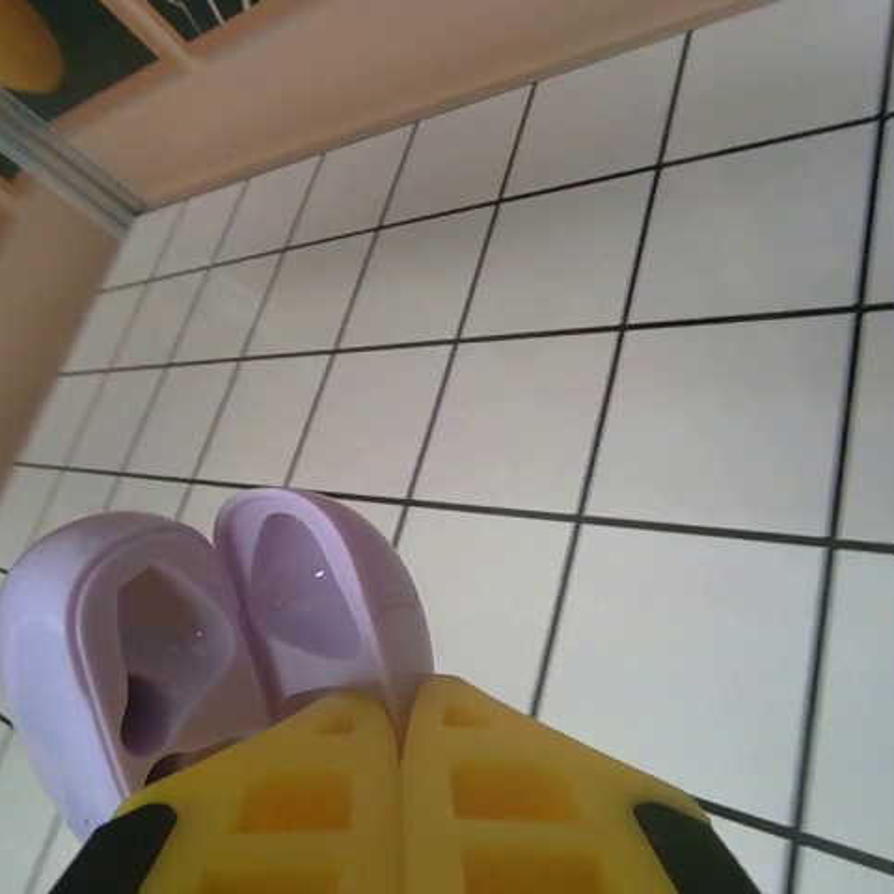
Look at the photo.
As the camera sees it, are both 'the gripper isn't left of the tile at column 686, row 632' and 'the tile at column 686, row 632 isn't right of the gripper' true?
No
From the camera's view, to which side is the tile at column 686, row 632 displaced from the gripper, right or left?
Right
